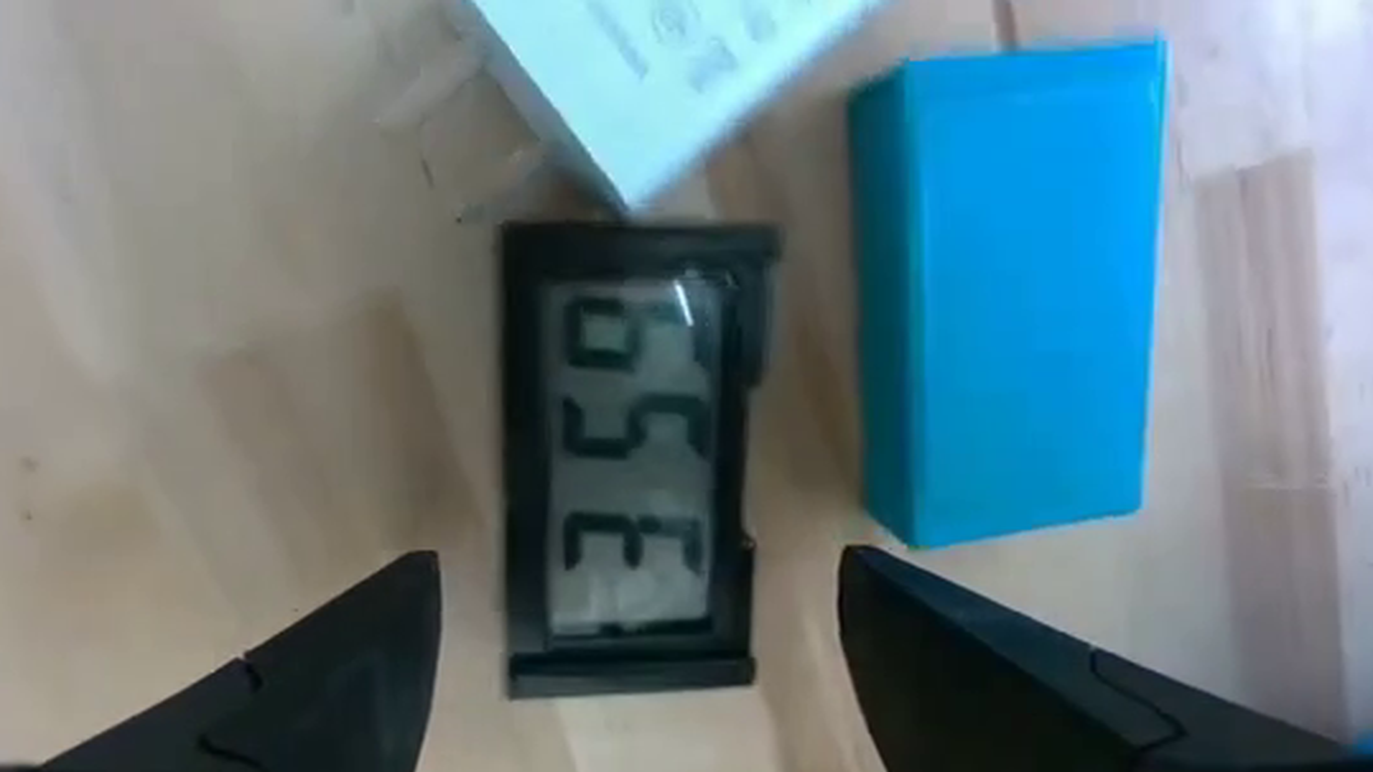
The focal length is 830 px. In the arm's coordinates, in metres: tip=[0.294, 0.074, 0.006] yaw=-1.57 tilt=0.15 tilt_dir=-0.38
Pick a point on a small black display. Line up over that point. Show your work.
Small black display: at (630, 459)
Spot straight below the gripper: (653, 575)
Gap right in the image ≈ -0.004 m
Gap up in the image ≈ 0.016 m
Image right, in the arm's axes = (cos(yaw), sin(yaw)) = (cos(-1.57), sin(-1.57)) = (0.001, -1.000)
Image up, in the arm's axes = (-sin(yaw), cos(yaw)) = (1.000, 0.001)
Move = gap right × image right + gap up × image up = -0.004 × (0.001, -1.000) + 0.016 × (1.000, 0.001) = (0.016, 0.004) m
New position = tip + move = (0.294, 0.074) + (0.016, 0.004) = (0.310, 0.078) m
Length of the move = √(0.016² + 0.004²) = 0.016 m
Lined up before the move (within 0.02 m)? 0.016 < 0.02, so yes
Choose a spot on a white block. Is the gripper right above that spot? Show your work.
White block: at (650, 75)
Spot straight below the gripper: (653, 575)
Gap right in the image ≈ -0.004 m
Gap up in the image ≈ 0.062 m
Image right, in the arm's axes = (cos(yaw), sin(yaw)) = (cos(-1.57), sin(-1.57)) = (0.001, -1.000)
Image up, in the arm's axes = (-sin(yaw), cos(yaw)) = (1.000, 0.001)
Move = gap right × image right + gap up × image up = -0.004 × (0.001, -1.000) + 0.062 × (1.000, 0.001) = (0.062, 0.004) m
New position = tip + move = (0.294, 0.074) + (0.062, 0.004) = (0.356, 0.078) m
Length of the move = √(0.062² + 0.004²) = 0.062 m
Lined up (within 0.02 m)? 0.062 ≥ 0.02, so no
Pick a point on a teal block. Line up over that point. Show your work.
Teal block: at (1004, 289)
Spot straight below the gripper: (653, 575)
Gap right in the image ≈ 0.044 m
Gap up in the image ≈ 0.039 m
Image right, in the arm's axes = (cos(yaw), sin(yaw)) = (cos(-1.57), sin(-1.57)) = (0.001, -1.000)
Image up, in the arm's axes = (-sin(yaw), cos(yaw)) = (1.000, 0.001)
Move = gap right × image right + gap up × image up = 0.044 × (0.001, -1.000) + 0.039 × (1.000, 0.001) = (0.039, -0.044) m
New position = tip + move = (0.294, 0.074) + (0.039, -0.044) = (0.333, 0.030) m
Length of the move = √(0.039² + (-0.044)²) = 0.059 m
Lined up before the move (within 0.02 m)? 0.059 ≥ 0.02, so no
